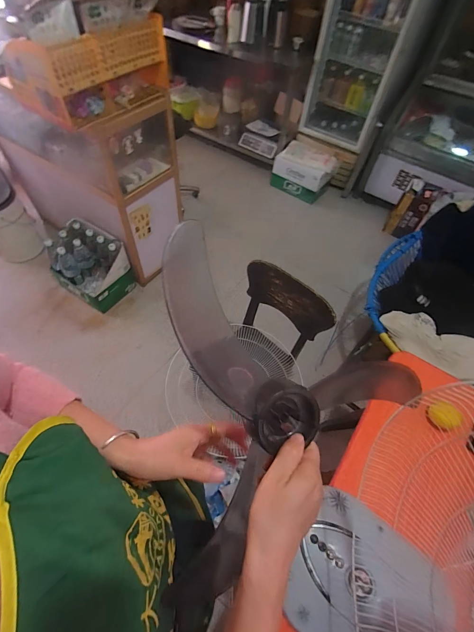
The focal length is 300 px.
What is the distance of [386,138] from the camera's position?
1.858 meters

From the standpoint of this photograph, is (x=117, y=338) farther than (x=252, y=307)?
Yes

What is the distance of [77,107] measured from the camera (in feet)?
3.358

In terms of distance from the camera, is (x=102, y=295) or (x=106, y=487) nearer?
(x=106, y=487)

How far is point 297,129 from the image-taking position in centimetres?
210.5

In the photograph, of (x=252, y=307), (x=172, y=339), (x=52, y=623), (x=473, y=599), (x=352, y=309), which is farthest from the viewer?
(x=352, y=309)

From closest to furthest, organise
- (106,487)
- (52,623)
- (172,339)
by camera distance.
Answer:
(52,623) → (106,487) → (172,339)

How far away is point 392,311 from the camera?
1261 mm

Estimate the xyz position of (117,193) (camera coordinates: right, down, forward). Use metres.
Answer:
(-0.528, -0.535, 1.288)

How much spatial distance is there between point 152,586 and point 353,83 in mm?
2493

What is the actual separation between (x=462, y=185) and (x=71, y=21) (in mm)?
1974

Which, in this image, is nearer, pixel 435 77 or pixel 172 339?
pixel 172 339

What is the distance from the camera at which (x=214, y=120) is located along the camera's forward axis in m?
2.496

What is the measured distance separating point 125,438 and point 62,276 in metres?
1.432

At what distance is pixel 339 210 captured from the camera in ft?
7.015

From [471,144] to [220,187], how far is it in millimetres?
1626

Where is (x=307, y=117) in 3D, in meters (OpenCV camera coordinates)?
(0.480, -1.366, 2.063)

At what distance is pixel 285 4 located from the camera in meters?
1.778

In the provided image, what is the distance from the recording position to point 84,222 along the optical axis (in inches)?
58.25

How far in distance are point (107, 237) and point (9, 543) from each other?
1.480 meters

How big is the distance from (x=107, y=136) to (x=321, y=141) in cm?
153.9

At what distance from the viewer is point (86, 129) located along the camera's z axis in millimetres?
1047

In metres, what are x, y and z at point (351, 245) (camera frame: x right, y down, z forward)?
(0.758, -0.465, 1.989)
